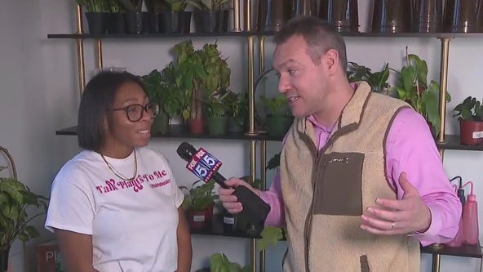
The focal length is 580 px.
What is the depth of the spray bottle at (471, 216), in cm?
228.1
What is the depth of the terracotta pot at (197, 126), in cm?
257.6
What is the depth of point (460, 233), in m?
2.278
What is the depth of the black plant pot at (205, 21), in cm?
249.6
